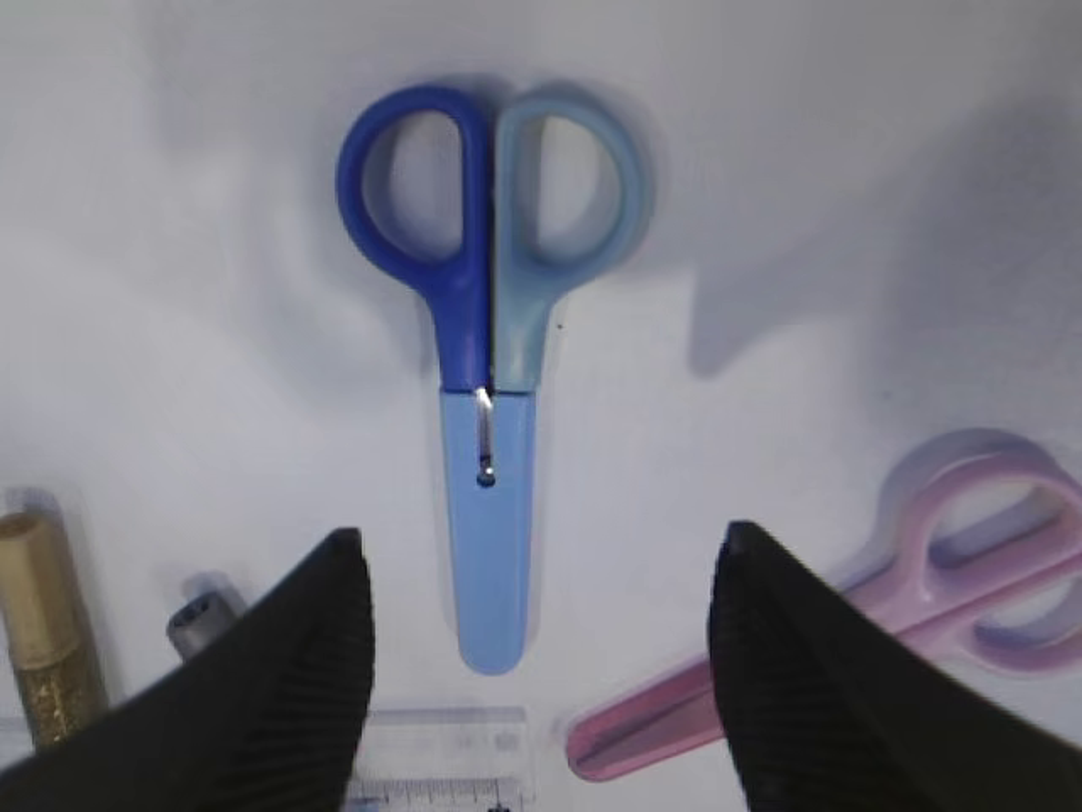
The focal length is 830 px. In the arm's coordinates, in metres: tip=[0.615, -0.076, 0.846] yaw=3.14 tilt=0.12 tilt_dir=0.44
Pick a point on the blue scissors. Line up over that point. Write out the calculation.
Blue scissors: at (487, 339)
Spot straight below the gripper: (558, 394)
Offset right in the image ~ -0.013 m
Offset up in the image ~ 0.013 m
Image right, in the arm's axes = (cos(yaw), sin(yaw)) = (cos(3.14), sin(3.14)) = (-1.000, 0.002)
Image up, in the arm's axes = (-sin(yaw), cos(yaw)) = (-0.002, -1.000)
Move = offset right * image right + offset up * image up = -0.013 * (-1.000, 0.002) + 0.013 * (-0.002, -1.000) = (0.013, -0.013) m
Goal = tip + move = (0.615, -0.076) + (0.013, -0.013) = (0.628, -0.089) m
Distance to move = sqrt(0.013**2 + (-0.013)**2) = 0.018 m
Lined up before moving (within 0.02 m)? 0.018 < 0.02, so yes
